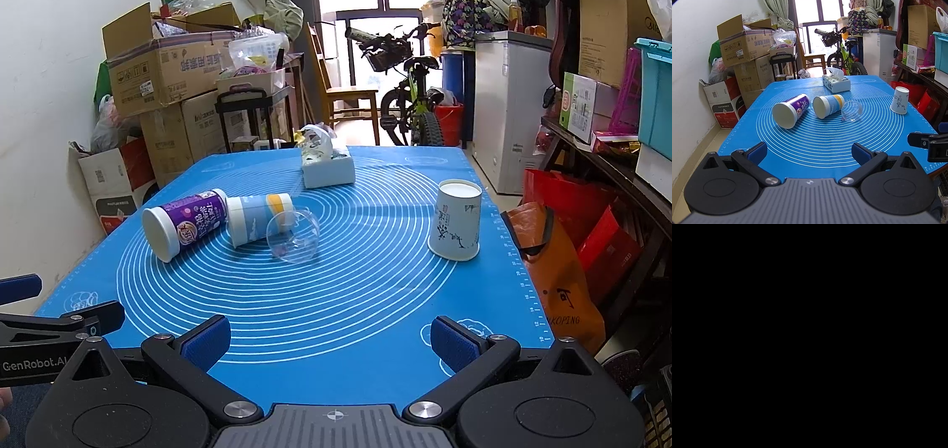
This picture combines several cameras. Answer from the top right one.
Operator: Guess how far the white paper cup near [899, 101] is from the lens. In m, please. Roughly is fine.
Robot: 0.35 m.
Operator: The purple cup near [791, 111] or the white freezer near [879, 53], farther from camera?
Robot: The white freezer.
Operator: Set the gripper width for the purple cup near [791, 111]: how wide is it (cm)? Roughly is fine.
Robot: 7 cm.
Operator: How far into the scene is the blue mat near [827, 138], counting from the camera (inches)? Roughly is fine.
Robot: 13 in.
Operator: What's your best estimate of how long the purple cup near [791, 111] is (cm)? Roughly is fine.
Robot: 12 cm.
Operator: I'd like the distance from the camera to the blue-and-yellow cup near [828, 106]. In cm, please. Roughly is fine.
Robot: 37 cm.
